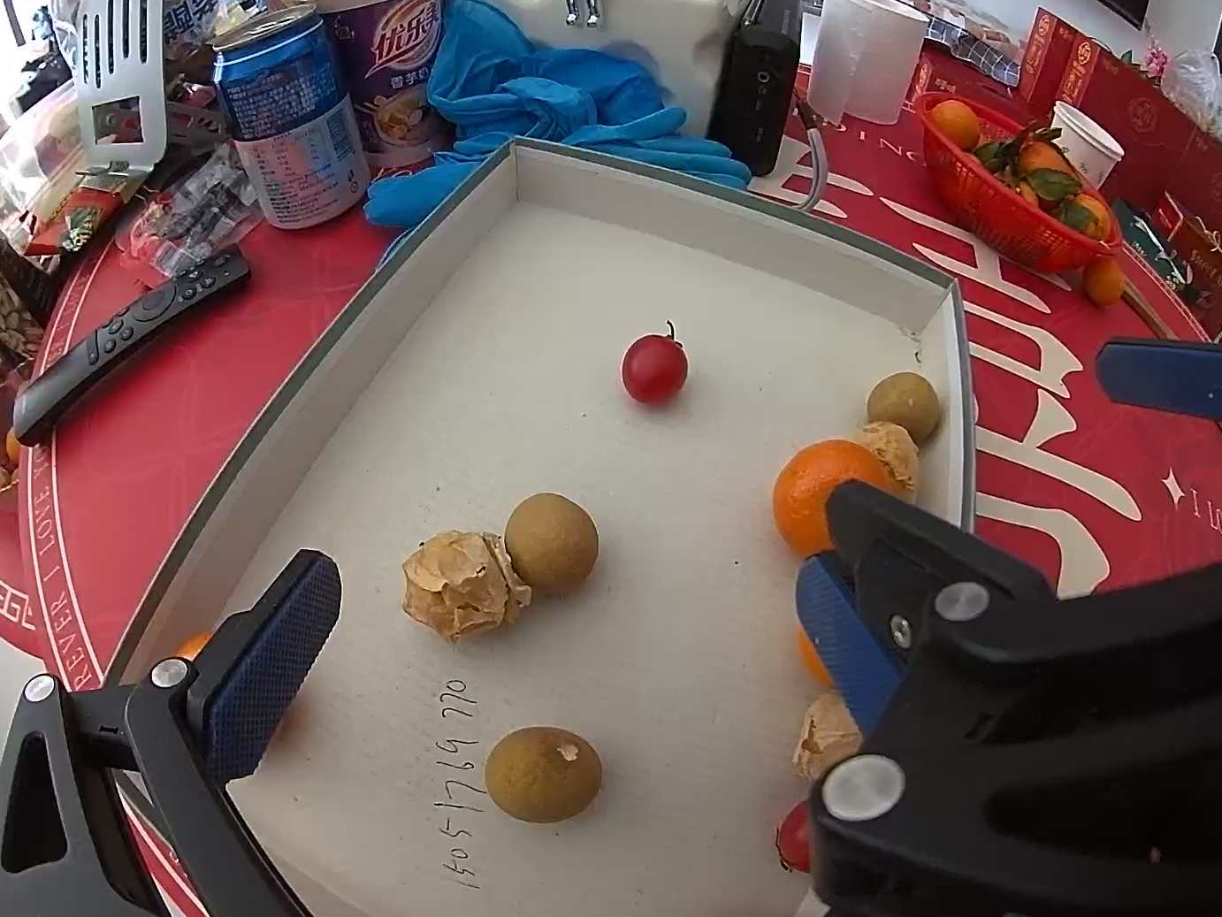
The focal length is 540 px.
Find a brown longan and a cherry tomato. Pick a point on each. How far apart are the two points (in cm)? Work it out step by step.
Brown longan: at (543, 775), depth ~ 9.9 cm
Cherry tomato: at (653, 370), depth ~ 16.7 cm
Difference in the image plane ~ 9.7 cm
Depth difference = 16.7 - 9.9 = 6.8 cm
Straight-line distance = sqrt(difference in the image plane**2 + depth difference**2) = sqrt(9.7**2 + 6.8**2) = 11.8 cm
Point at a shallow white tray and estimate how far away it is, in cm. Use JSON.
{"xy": [698, 254], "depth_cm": 22.4}
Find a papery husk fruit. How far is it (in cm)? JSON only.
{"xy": [462, 586], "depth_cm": 12.1}
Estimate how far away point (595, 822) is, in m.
0.109
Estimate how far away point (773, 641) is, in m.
0.135
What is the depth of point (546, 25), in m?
0.232
